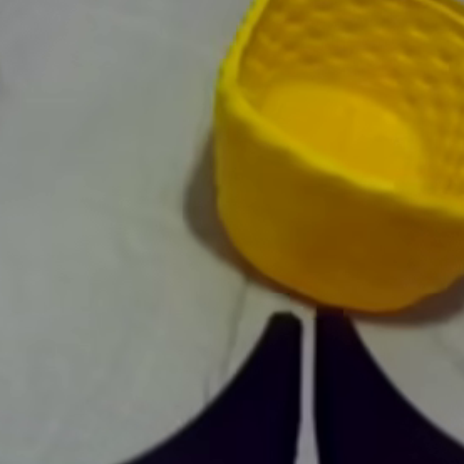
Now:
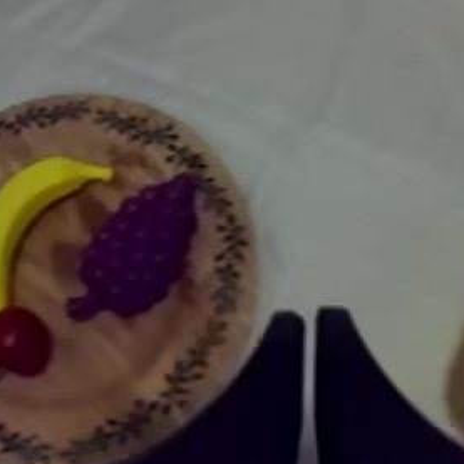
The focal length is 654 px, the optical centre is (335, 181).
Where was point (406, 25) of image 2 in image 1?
out of view
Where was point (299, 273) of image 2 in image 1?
[17, 97]
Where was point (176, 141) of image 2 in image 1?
out of view
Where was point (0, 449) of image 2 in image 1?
out of view
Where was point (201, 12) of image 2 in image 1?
out of view
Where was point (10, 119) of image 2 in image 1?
out of view
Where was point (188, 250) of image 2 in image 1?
out of view
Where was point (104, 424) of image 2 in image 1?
out of view
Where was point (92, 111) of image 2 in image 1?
out of view
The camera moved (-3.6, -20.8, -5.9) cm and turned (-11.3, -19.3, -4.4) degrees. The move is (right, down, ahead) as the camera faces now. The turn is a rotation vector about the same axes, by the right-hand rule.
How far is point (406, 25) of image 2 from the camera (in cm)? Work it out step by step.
Match in image 1: out of view, so can't triangulate
Depth ≈ 59.5 cm
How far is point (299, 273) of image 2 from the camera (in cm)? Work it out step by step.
Match in image 1: (17, 97)
Lens distortion: too large to triangulate
Depth ≈ 46.5 cm
